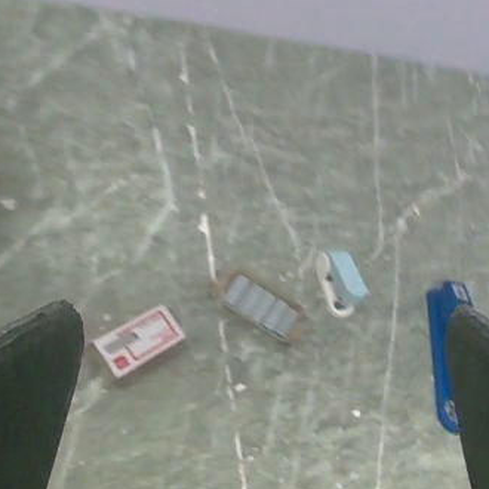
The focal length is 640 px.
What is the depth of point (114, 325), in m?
0.543
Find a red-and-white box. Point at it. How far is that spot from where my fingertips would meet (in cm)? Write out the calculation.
Where the fingertips would meet: at (260, 313), depth ≈ 14.9 cm
Red-and-white box: at (147, 337), depth ≈ 53.1 cm
Ahead = object depth − fingertip depth = 53.1 − 14.9 = 38.2 cm
Right of the fingertips ≈ -11.0 cm
Down from the fingertips ≈ 6.5 cm
Straight-line distance = √(ahead² + right² + down²) = √(38.2² + (-11.0)² + 6.5²) = 40.3 cm
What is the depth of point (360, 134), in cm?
78.0
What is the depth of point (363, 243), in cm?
69.2
